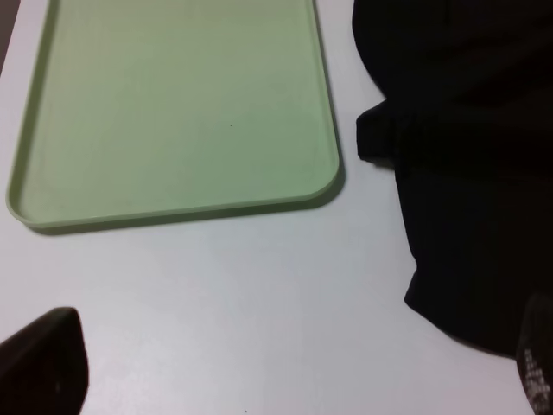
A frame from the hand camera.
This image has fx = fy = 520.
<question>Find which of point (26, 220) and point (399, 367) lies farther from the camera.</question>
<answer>Point (26, 220).</answer>
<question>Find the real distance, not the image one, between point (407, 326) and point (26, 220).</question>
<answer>29.9cm.</answer>
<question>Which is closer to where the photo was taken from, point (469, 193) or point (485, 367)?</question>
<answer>Point (485, 367).</answer>
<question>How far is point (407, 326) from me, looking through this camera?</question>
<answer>36.2cm.</answer>
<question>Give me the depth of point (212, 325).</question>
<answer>37.1cm.</answer>
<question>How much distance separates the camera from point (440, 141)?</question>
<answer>39.4cm.</answer>
